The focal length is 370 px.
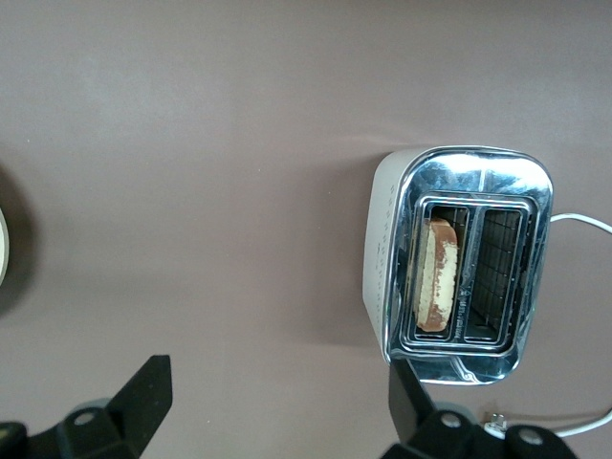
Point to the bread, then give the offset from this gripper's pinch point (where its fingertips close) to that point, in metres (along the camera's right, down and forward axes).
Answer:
(436, 273), offset (0.122, -0.023, 0.157)

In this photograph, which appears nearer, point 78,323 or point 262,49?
point 262,49

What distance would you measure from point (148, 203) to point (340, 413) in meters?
0.446

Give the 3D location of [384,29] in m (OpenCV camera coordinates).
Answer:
(0.101, -0.268, 0.487)

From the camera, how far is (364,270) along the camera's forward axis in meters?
0.519

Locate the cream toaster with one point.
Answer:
[459,253]

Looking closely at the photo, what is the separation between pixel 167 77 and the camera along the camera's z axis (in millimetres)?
498

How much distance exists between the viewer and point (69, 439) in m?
0.097

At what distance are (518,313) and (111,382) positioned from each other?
0.592 m

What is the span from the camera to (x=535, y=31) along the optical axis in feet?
1.602

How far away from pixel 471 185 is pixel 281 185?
26.3 centimetres

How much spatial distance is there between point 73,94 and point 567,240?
73.4 cm

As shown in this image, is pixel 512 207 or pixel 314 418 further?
pixel 314 418

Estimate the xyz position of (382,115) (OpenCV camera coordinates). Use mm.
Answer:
(101, -159, 508)

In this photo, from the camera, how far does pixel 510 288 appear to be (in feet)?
1.230

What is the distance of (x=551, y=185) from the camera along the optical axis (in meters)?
0.350

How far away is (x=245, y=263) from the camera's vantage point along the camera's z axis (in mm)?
549

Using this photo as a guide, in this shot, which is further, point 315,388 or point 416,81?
point 315,388

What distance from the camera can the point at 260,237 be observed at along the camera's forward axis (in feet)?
1.775
